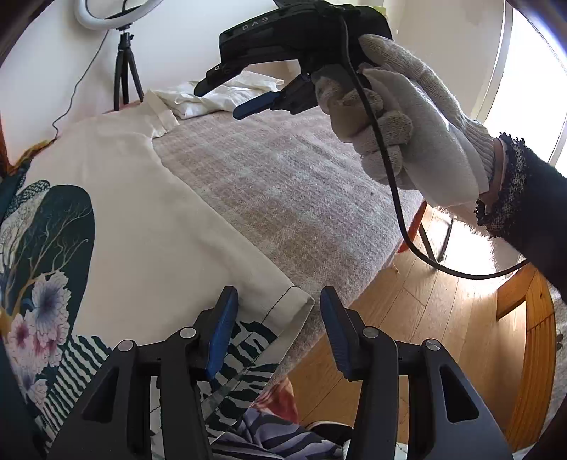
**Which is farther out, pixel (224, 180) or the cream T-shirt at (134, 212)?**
pixel (224, 180)

